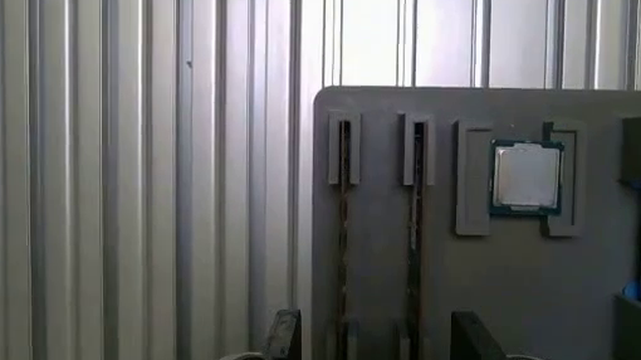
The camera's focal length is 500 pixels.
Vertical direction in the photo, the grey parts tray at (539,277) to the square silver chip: up.
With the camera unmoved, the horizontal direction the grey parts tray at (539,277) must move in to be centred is left.
